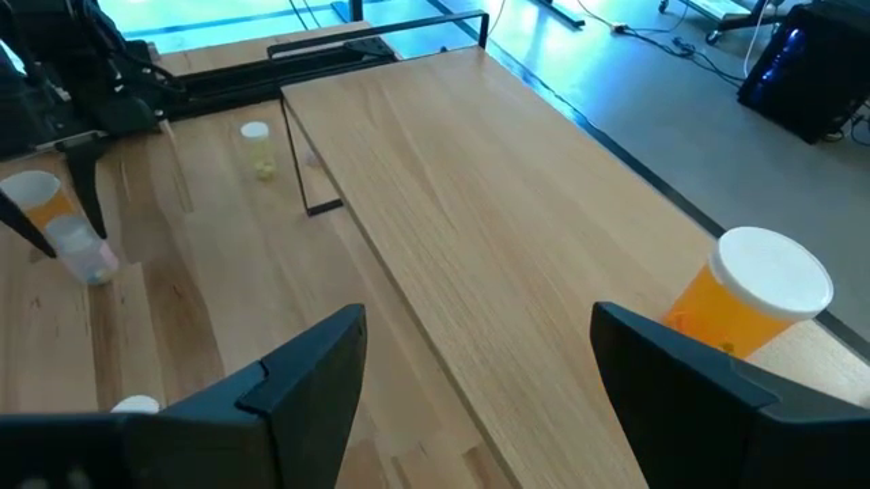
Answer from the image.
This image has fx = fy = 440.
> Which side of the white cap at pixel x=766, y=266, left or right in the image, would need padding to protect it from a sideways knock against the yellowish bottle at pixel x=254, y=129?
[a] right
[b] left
[b]
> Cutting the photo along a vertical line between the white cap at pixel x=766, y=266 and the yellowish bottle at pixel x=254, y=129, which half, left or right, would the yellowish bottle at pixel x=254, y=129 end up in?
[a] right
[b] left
[b]
